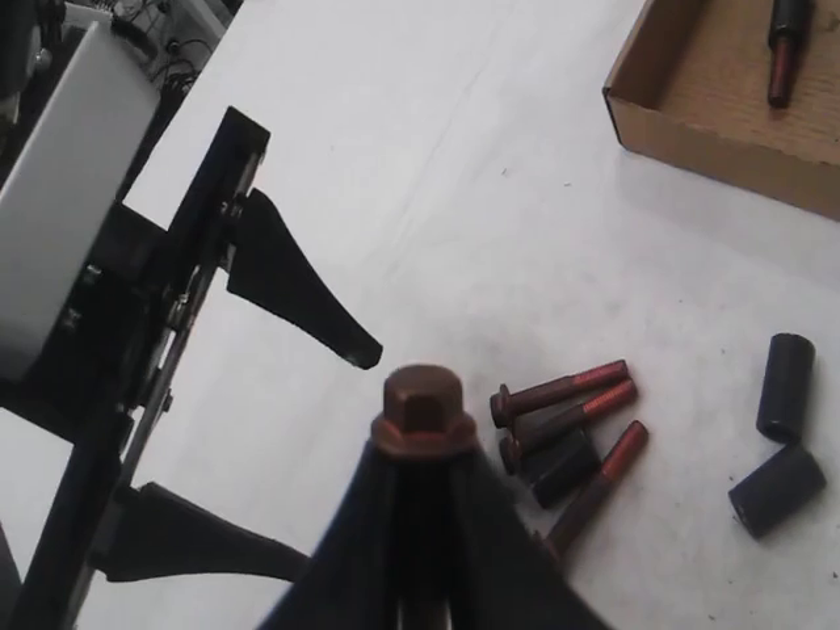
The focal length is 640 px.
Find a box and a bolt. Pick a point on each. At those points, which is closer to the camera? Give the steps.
Box: pixel (687, 84), depth ≈ 36.3 cm
Bolt: pixel (508, 406), depth ≈ 31.5 cm
Compare the depths: 31.5 < 36.3
Closer to the camera: bolt
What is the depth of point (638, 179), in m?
0.358
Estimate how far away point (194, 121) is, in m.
0.615
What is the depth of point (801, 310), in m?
0.285
